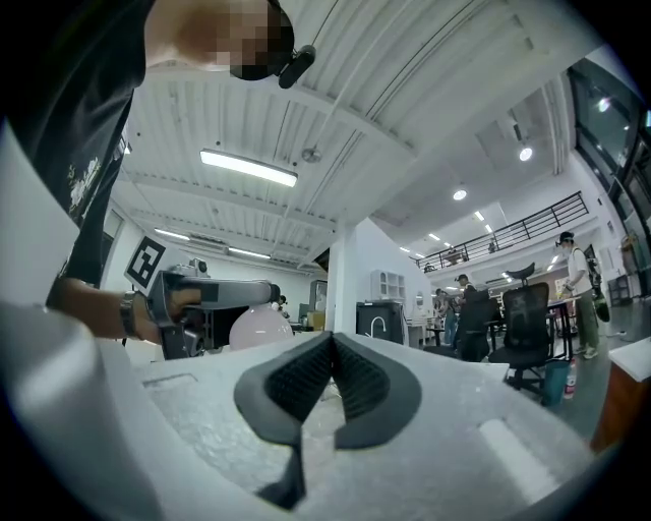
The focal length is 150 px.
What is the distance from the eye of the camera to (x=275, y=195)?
8.084 ft

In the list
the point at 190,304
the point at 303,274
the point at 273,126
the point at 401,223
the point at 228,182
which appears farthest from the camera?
the point at 401,223

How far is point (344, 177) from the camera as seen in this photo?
2038 millimetres

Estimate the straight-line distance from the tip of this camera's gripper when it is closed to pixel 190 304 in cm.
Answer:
14.2

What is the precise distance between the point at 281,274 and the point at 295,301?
3.708ft

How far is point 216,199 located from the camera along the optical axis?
2.254 m

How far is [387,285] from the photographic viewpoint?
3.610 meters

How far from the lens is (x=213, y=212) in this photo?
2905mm

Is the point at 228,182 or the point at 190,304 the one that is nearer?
the point at 190,304

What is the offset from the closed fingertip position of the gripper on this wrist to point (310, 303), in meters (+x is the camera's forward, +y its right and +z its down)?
(4.105, -0.517, 1.348)

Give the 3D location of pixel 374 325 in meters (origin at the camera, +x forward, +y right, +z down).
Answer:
(1.958, 0.629, 0.976)

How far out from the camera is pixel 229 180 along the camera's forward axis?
209.9cm

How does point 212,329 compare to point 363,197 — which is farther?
point 363,197

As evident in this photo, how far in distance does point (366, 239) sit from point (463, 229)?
21.879 ft

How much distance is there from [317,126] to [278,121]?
437mm

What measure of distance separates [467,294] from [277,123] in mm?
3070

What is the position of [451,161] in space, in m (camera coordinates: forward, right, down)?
(3.985, 4.225, -3.233)

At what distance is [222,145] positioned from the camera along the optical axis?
58.17 inches

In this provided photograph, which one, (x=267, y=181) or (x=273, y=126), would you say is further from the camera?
(x=267, y=181)

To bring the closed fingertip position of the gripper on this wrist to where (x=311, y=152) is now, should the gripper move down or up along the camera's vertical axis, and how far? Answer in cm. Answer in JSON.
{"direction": "up", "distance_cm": 105.9}

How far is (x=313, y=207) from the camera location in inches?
107.45

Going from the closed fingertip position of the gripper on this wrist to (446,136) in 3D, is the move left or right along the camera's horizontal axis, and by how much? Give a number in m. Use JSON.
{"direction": "right", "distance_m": 1.138}

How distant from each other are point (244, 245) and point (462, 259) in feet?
28.906

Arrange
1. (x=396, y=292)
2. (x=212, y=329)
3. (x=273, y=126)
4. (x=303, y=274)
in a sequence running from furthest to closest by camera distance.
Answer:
(x=303, y=274), (x=396, y=292), (x=273, y=126), (x=212, y=329)

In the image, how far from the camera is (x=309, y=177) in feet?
6.792

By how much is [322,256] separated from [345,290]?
2.289 meters

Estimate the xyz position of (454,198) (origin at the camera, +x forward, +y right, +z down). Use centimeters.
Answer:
(545.0, 551.9, -245.4)
